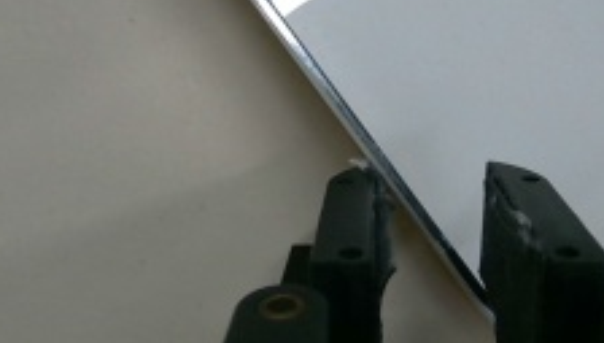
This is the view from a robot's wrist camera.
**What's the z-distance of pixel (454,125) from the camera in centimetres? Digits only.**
12.5

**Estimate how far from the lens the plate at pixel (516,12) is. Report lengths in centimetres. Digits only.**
14.2

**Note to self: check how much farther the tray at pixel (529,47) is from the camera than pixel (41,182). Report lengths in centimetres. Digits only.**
3.4

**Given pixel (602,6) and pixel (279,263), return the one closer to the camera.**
pixel (279,263)

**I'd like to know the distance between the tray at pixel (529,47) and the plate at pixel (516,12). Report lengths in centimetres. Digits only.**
1.0

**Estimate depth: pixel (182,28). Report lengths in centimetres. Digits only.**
11.9

